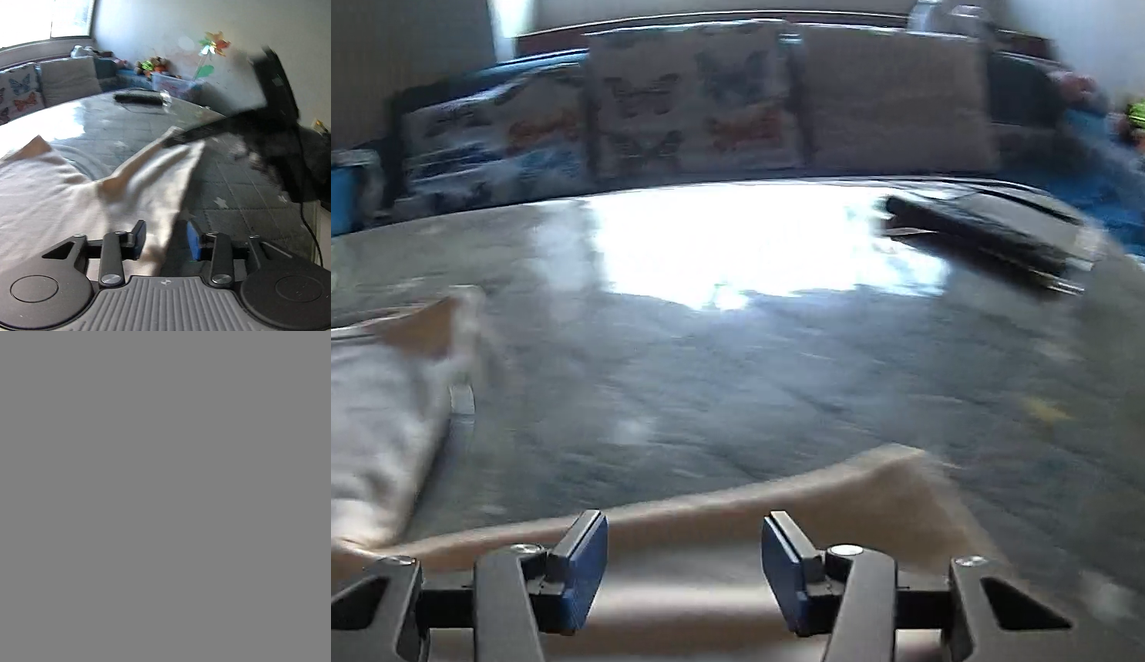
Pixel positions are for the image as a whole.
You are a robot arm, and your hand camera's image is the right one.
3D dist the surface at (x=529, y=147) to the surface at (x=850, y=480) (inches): 64
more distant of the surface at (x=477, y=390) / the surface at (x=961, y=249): surface at (x=961, y=249)
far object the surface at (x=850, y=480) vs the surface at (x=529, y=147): surface at (x=529, y=147)
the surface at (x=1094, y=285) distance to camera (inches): 15
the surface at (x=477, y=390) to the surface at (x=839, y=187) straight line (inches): 15
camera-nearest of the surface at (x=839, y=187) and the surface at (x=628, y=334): surface at (x=628, y=334)
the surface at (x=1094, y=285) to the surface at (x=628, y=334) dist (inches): 13
